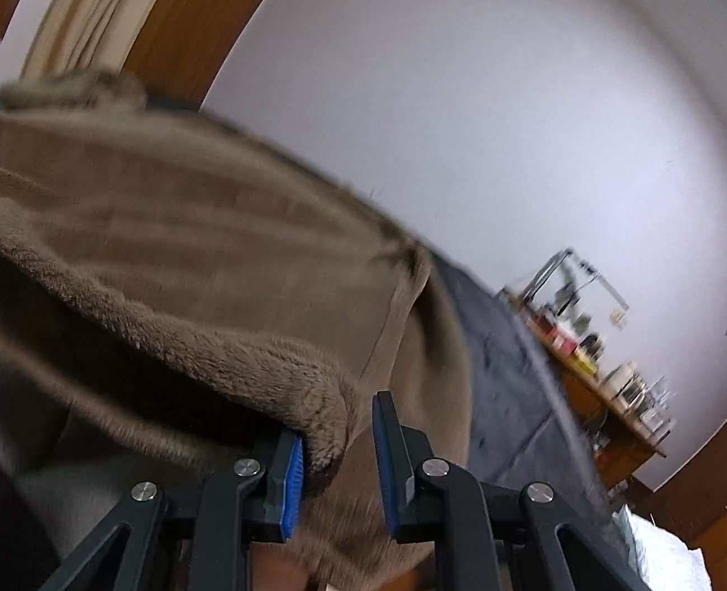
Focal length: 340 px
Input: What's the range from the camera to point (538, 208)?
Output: Looks like 1.80 m.
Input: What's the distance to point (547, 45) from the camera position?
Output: Around 1.42 m.
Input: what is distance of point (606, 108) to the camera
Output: 1.48 m from the camera.
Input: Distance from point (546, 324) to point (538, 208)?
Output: I get 0.67 m.
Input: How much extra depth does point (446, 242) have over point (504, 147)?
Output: Approximately 0.27 m.
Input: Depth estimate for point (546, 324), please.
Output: Maybe 1.73 m.
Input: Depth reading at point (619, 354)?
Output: 2.03 m from the camera.
